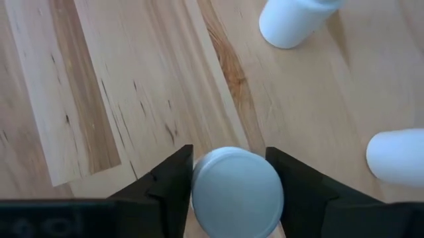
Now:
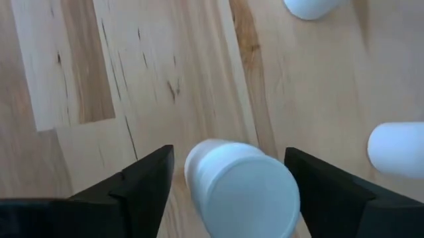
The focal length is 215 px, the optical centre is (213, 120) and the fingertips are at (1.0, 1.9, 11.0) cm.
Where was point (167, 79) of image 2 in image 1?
[165, 122]
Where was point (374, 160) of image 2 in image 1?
[375, 169]
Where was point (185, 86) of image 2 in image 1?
[182, 127]
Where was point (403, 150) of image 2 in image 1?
[400, 158]
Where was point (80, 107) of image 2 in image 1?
[89, 159]
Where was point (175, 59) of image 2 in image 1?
[170, 103]
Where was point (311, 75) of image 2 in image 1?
[299, 98]
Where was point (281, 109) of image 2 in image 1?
[276, 134]
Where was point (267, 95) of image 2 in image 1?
[260, 124]
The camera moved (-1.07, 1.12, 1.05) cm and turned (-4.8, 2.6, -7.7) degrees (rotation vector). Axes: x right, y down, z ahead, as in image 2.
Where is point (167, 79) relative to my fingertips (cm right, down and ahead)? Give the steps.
Same point in image 1: (165, 122)
Lens distortion: small
Without the rotation = (165, 122) rotated by (4.8, -2.6, 7.7) degrees = (156, 97)
Shift in y = 97 - 79 = 18 px
Pixels from centre = 97 - 120 = -23 px
Depth = (focal length * move down - pixels from centre * move ahead) / shift = (215 * 1.12 - (-23) * 1.05) / 18 = (240.8 - (-24.15)) / 18 = 264.95 / 18 = 14.7 cm
Right of the camera = (x - centre x) * depth / focal length = (167 - 213) * 14.7 / 215 = -3.1 cm
Down from the camera = (y - centre y) * depth / focal length = (79 - 120) * 14.7 / 215 = -2.8 cm
Offset = (right, down, depth) - fingertips = (-3.1, -2.8, 14.7) - (1.0, 1.9, 11.0) = (-4.1, -4.7, 3.7) cm
Between the fingers? no
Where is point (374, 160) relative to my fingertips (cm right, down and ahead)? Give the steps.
Same point in image 1: (375, 169)
Lens distortion: small
Without the rotation = (375, 169) rotated by (4.8, -2.6, 7.7) degrees = (351, 169)
Shift in x = 351 - 374 = -23 px
Pixels from centre = 351 - 213 = 138 px
Depth = (focal length * move right - pixels from centre * move ahead) / shift = (215 * (-1.07) - 138 * 1.05) / (-23) = (-230.05 - 144.9) / (-23) = -374.95 / (-23) = 16.3 cm
Right of the camera ~ 12.4 cm
Down from the camera ~ 3.0 cm
Offset = (right, down, depth) - fingertips = (12.4, 3.0, 16.3) - (1.0, 1.9, 11.0) = (11.4, 1.1, 5.3) cm
Between the fingers? no
